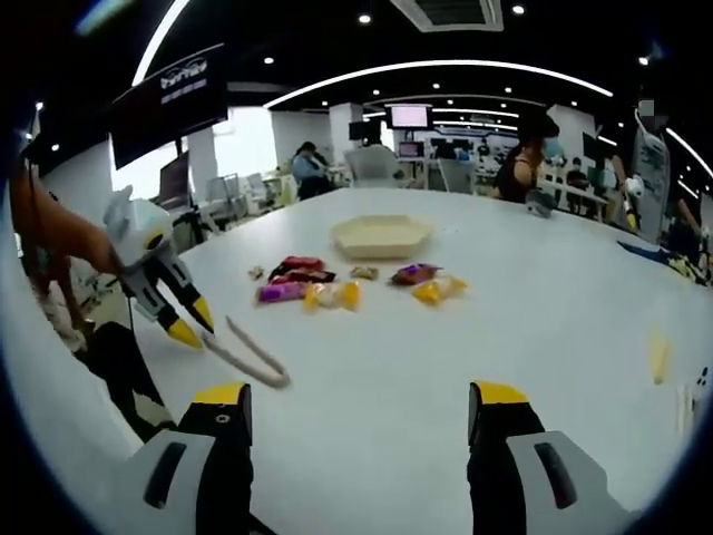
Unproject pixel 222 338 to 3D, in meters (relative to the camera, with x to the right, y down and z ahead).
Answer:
(-0.179, 0.080, 0.260)

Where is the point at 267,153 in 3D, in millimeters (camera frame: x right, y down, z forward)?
(-2207, -2929, 4759)

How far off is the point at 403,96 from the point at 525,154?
219.15 inches

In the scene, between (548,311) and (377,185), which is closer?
(548,311)

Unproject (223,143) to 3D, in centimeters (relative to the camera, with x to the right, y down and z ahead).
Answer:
(-291.0, -282.1, 379.0)

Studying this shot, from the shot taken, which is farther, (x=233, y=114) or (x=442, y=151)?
(x=233, y=114)

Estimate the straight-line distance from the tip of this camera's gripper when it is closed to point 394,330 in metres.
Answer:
0.134

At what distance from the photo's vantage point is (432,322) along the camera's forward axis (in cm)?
26.3

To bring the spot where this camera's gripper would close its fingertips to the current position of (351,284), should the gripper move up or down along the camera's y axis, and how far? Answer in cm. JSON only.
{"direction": "up", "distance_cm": 4.4}

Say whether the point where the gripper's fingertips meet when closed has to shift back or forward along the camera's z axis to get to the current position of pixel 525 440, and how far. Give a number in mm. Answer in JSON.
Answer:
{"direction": "back", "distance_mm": 76}

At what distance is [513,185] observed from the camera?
0.853 meters

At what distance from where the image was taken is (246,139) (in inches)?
165.60

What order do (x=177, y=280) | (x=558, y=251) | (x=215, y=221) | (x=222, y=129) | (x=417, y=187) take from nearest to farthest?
(x=177, y=280) < (x=558, y=251) < (x=417, y=187) < (x=215, y=221) < (x=222, y=129)

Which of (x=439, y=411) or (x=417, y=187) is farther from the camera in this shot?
(x=417, y=187)

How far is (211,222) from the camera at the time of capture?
195.4 centimetres

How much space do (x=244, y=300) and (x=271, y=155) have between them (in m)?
5.716

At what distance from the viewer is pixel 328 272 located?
366mm

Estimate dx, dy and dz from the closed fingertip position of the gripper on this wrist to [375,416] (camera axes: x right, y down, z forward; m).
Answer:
(0.001, 0.059, 0.040)

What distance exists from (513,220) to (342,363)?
678 millimetres

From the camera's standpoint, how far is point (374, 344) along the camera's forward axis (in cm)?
24.2

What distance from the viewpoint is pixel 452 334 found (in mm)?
240

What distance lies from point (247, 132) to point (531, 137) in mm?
5476

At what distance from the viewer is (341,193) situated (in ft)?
3.717

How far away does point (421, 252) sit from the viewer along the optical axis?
43.6 centimetres

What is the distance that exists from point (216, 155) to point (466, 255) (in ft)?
17.239

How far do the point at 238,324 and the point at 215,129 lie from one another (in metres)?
5.343

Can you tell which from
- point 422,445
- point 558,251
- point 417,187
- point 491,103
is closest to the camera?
point 422,445
